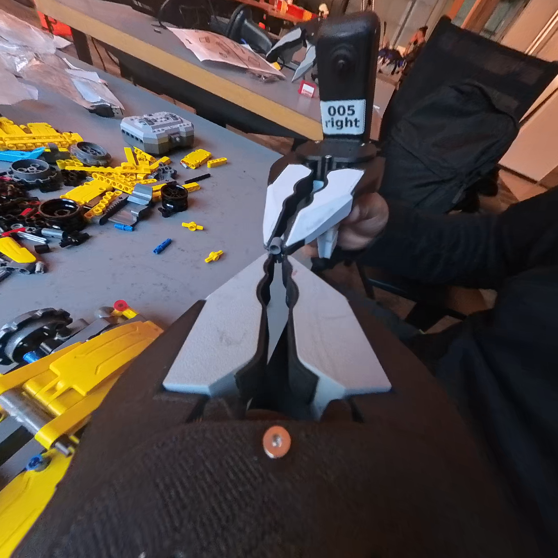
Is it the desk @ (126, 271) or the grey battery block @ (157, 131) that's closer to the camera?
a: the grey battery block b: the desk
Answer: b: the desk
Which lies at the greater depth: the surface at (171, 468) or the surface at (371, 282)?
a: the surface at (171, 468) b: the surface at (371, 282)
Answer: b: the surface at (371, 282)
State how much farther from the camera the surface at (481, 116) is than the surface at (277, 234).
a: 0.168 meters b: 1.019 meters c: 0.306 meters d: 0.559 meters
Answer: d: 0.559 meters
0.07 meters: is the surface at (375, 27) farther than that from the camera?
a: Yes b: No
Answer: a: Yes
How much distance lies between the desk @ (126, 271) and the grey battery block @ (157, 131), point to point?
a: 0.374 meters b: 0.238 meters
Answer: b: 0.238 meters
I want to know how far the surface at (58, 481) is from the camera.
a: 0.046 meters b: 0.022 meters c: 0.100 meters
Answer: c: 0.100 meters
